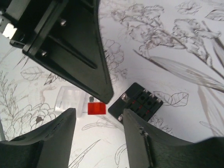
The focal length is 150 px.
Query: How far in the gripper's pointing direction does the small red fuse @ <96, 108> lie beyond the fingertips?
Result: 0.005 meters.
